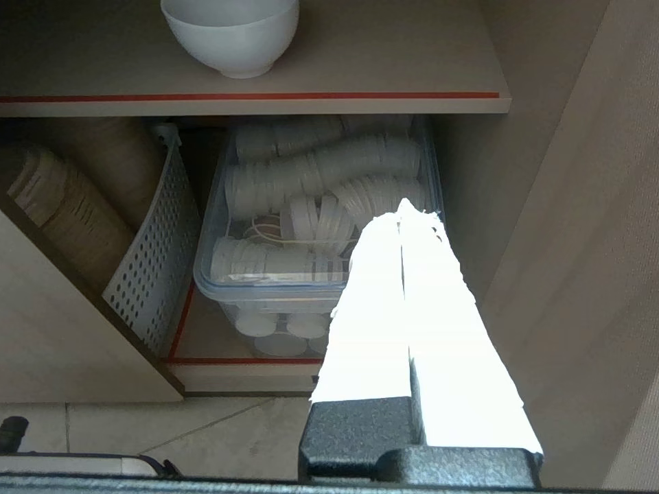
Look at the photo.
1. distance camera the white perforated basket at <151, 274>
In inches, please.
25.6 inches.
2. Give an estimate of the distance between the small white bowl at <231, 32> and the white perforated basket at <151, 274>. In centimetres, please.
40.4 centimetres.
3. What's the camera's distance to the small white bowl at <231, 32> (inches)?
13.9 inches.
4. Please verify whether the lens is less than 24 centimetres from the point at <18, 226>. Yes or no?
No.
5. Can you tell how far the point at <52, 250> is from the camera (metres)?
0.398 metres.
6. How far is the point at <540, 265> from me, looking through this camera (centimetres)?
31.9 centimetres.
